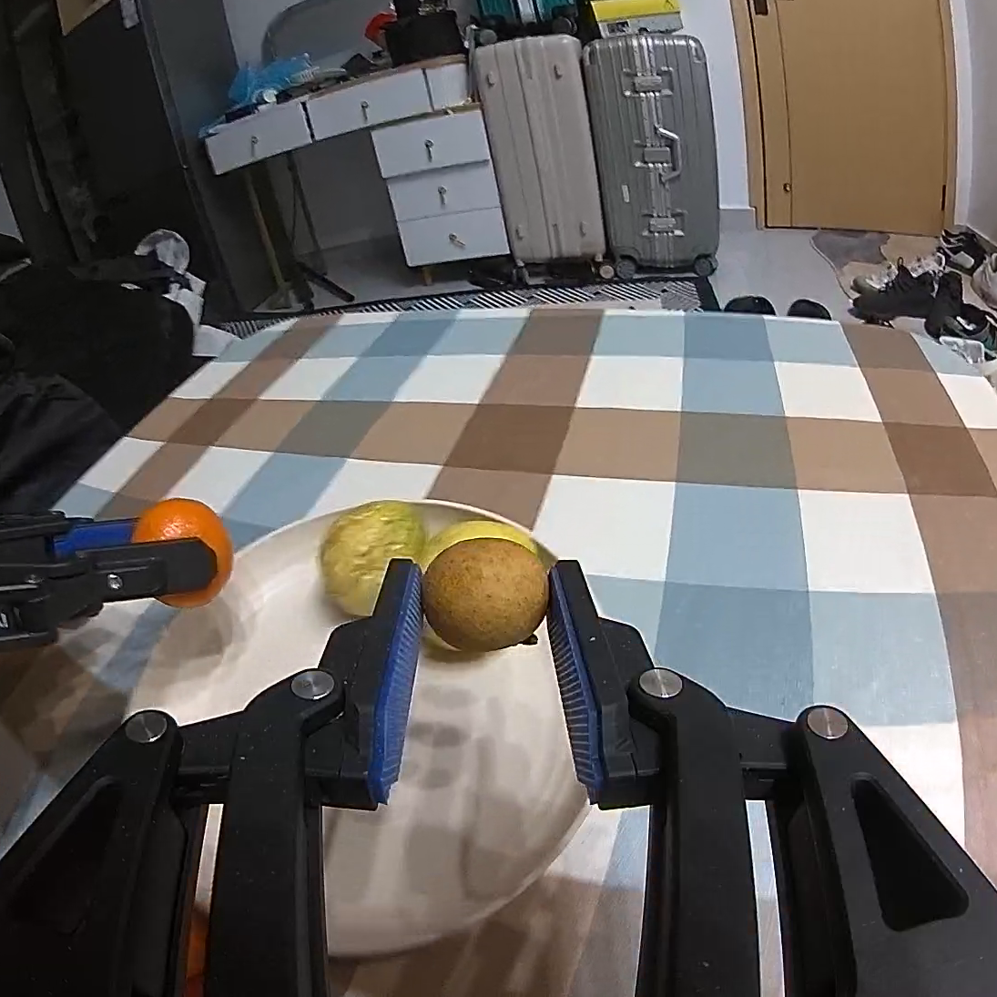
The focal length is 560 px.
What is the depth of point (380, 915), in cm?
12.9
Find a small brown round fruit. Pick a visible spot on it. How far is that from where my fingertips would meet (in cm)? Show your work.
Where the fingertips would meet: pixel (488, 599), depth ≈ 12.9 cm
Small brown round fruit: pixel (483, 592), depth ≈ 10.8 cm
Forward = object depth - fingertip depth = 10.8 - 12.9 = -2.1 cm
Right of the fingertips ≈ -0.1 cm
Down from the fingertips ≈ -0.8 cm
Total distance = sqrt(forward^2 + right^2 + down^2) = sqrt((-2.1)^2 + (-0.1)^2 + (-0.8)^2) = 2.2 cm
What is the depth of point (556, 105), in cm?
136.1
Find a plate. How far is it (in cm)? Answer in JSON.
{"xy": [489, 801], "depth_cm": 16.4}
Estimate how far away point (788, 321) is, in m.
0.389
